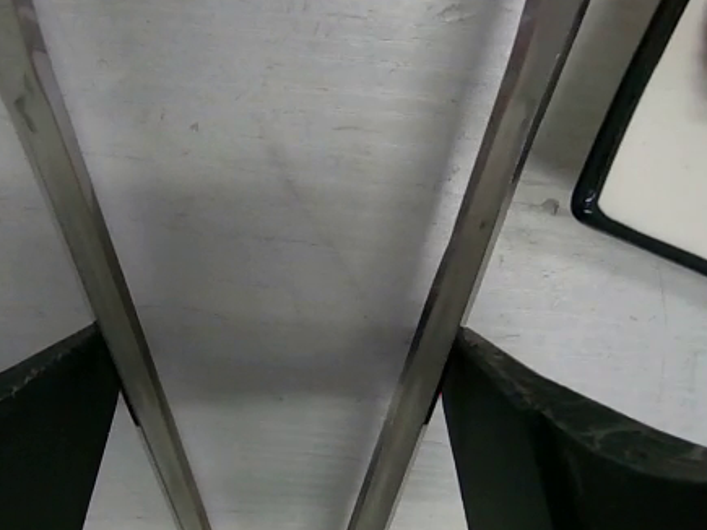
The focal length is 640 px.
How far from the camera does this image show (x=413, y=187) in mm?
141

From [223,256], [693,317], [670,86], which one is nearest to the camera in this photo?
[670,86]

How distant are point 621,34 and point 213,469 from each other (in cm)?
14.0

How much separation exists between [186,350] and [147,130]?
2.09 inches

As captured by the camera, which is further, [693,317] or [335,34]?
[693,317]

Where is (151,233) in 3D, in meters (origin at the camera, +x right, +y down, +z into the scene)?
(-0.045, -0.007, 0.138)

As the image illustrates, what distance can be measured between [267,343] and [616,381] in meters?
0.09

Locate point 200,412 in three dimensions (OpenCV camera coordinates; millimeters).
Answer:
(-39, 37, 159)

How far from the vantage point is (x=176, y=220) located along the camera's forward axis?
0.14 m

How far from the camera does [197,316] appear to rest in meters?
0.15

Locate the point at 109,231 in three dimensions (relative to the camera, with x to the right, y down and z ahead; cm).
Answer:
(-5.4, -0.7, 13.7)

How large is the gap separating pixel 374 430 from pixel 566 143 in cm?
8.4

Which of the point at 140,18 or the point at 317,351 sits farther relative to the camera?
the point at 317,351

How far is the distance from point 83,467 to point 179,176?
0.06 metres

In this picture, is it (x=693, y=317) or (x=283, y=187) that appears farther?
(x=693, y=317)

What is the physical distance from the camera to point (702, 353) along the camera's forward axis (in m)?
0.17

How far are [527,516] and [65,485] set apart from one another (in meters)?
0.08

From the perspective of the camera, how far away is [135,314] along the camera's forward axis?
0.14 metres

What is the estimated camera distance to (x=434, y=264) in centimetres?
14.9

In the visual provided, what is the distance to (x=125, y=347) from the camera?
0.483 feet

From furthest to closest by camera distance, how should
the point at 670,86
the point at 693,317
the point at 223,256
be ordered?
the point at 693,317, the point at 223,256, the point at 670,86

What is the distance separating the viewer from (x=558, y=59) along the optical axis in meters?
0.13

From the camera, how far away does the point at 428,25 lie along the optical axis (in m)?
0.13
